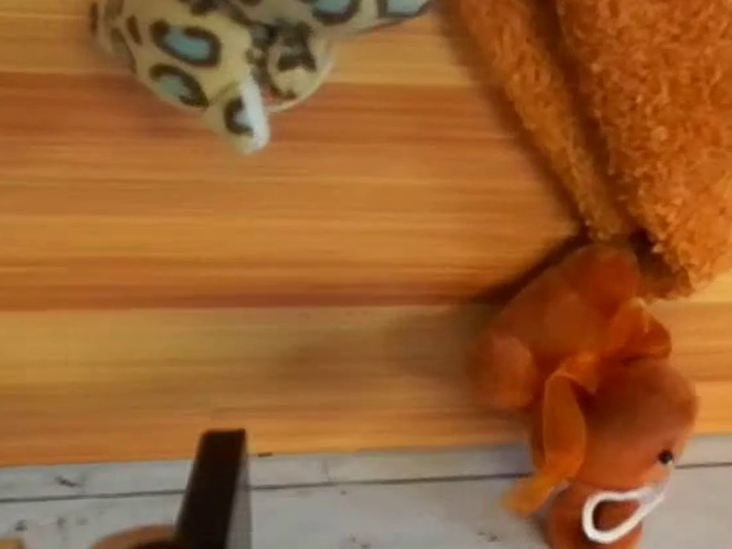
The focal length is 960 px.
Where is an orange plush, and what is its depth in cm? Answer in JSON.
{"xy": [604, 392], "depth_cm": 22.8}
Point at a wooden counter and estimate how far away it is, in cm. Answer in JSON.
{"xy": [114, 198], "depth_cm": 21.9}
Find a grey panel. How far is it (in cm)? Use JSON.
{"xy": [413, 539], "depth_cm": 25.5}
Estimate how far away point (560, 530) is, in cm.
24.7
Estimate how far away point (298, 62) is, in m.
0.186
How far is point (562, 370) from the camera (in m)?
0.231
